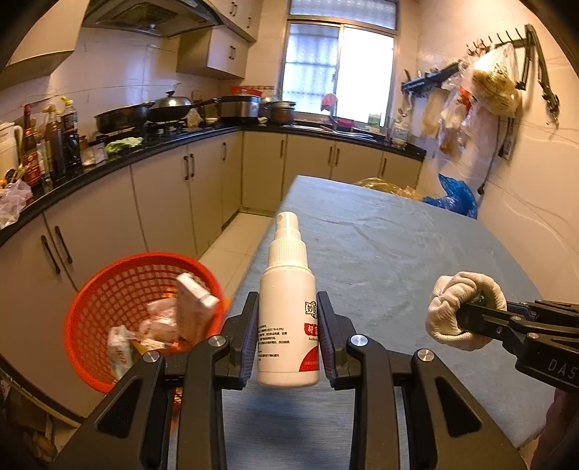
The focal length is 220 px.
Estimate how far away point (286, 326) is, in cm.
9.4
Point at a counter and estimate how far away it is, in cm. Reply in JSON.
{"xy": [144, 152], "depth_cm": 68.3}
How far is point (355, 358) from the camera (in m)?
0.072
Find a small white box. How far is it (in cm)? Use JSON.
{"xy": [193, 307], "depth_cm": 19.6}
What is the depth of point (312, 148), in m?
1.585
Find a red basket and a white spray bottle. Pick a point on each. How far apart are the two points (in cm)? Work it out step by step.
Red basket: pixel (108, 300), depth ≈ 23.3 cm
White spray bottle: pixel (288, 318), depth ≈ 9.6 cm
Gap across the image ≈ 26.2 cm
Depth gap = 23.3 - 9.6 = 13.7 cm
Total distance = √(gap across the image² + depth gap²) = √(26.2² + 13.7²) = 29.6 cm
